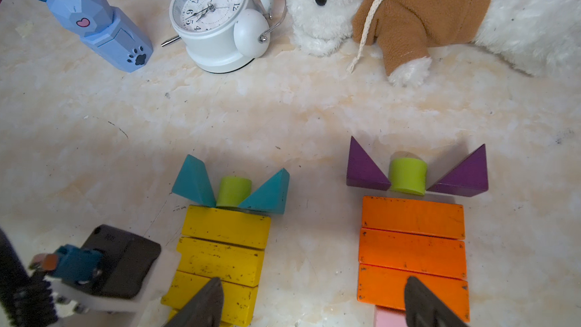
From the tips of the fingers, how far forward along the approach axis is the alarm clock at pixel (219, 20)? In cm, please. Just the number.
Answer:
25.4
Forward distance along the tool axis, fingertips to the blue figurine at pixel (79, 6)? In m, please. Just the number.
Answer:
0.237
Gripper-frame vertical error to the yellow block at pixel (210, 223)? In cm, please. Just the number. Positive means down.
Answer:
6.6
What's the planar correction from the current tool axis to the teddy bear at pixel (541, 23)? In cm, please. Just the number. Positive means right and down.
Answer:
[20.6, -10.6]
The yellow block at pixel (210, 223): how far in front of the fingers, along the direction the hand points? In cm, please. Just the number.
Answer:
12.0
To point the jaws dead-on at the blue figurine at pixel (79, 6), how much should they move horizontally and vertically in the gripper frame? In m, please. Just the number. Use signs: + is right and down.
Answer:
[-0.264, -0.126]
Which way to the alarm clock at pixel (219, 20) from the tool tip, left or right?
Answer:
left
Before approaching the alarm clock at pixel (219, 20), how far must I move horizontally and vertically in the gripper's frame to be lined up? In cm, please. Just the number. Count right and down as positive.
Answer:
[-11.4, -11.5]
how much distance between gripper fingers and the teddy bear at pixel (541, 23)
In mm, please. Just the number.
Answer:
288
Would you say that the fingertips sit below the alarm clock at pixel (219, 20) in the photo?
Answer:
yes
